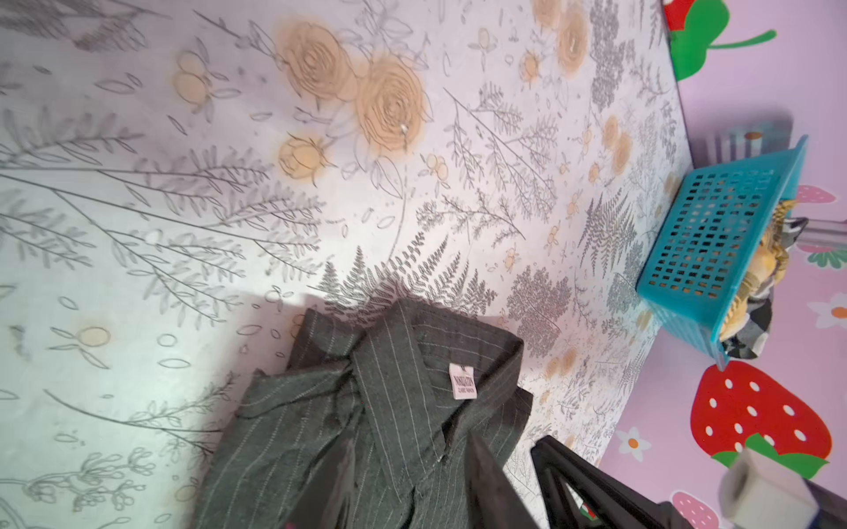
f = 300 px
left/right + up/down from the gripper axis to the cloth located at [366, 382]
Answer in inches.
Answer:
In the gripper's own frame, pointing the fingers straight at the cloth located at [366, 382] calls for a shift of 0.9 inches to the left and 1.3 inches down.
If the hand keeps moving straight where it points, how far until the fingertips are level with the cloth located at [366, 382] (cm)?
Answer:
6.1 centimeters from the fingertips.
